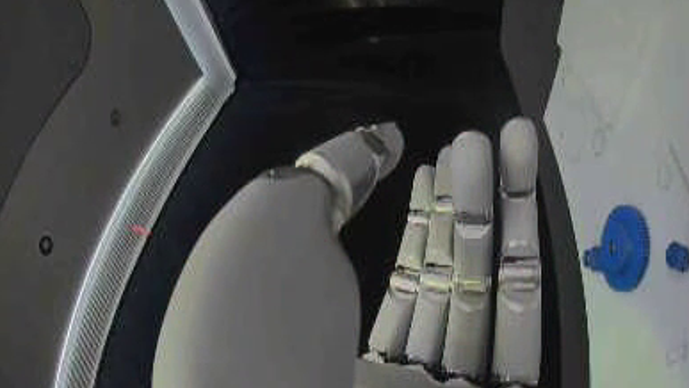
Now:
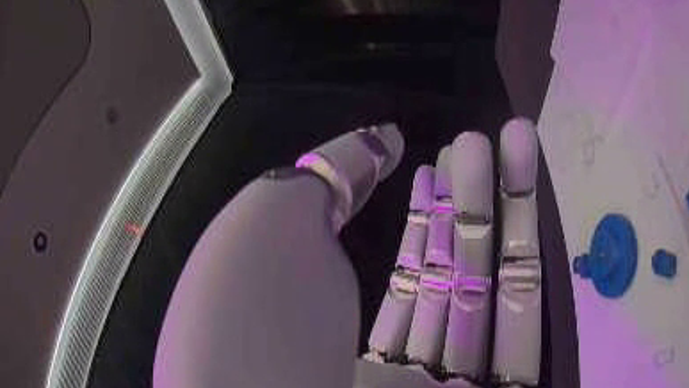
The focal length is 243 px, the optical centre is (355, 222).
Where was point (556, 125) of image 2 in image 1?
[564, 115]
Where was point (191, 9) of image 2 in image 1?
[192, 9]
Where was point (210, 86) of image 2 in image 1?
[213, 85]
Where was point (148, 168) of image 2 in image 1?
[151, 169]
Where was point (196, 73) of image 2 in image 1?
[198, 73]
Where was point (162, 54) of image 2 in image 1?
[164, 55]
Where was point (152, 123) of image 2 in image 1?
[154, 124]
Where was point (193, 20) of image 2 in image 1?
[194, 20]
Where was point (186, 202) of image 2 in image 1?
[189, 201]
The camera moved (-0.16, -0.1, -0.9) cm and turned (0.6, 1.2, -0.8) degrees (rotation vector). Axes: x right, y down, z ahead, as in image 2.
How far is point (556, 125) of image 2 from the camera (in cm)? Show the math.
In image 1: (564, 115)
Lens distortion: too large to triangulate
Depth by eye ~ 27.4 cm
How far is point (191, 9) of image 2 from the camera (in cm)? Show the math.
In image 1: (192, 9)
Lens distortion: too large to triangulate
Depth by eye ~ 96.1 cm
